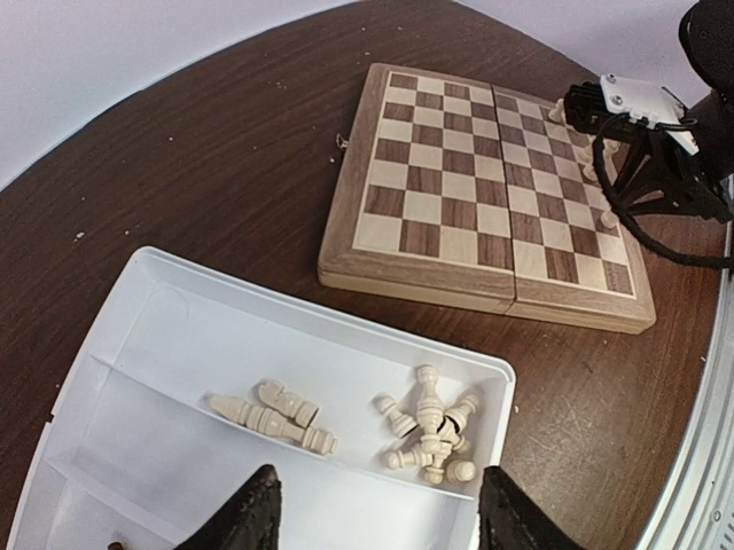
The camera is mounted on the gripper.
### depth of the spot at pixel (x=443, y=499)
I need it in centimeters.
Close to 21.6 cm.

### How far away from the viewer does the spot at pixel (x=452, y=508) sit (centimeters)?
Roughly 21.4 cm from the viewpoint.

### Check which of the spot at pixel (x=94, y=228) and the spot at pixel (x=358, y=33) is farther from the camera.
That would be the spot at pixel (x=358, y=33).

